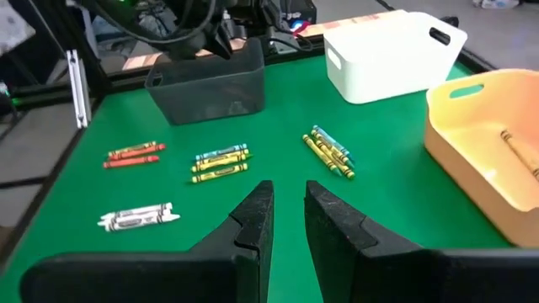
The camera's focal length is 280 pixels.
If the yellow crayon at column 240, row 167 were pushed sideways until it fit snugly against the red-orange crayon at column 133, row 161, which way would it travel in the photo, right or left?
Left
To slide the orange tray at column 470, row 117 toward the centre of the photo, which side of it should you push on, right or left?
Right
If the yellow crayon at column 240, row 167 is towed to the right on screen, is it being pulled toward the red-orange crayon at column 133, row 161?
No
